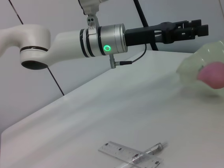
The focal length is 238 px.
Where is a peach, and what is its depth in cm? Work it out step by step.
Location: (213, 74)
Edges: (209, 86), (222, 63)
Size in the image = √((222 − 209)² + (86 − 63)²) = 26 px
Physical size ≈ 5.2 cm
Depth = focal length × physical size / size in the image = 238 × 5.2 / 26 = 47.6 cm
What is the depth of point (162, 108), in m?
0.504
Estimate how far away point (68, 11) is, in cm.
82.4
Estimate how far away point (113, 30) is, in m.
0.435
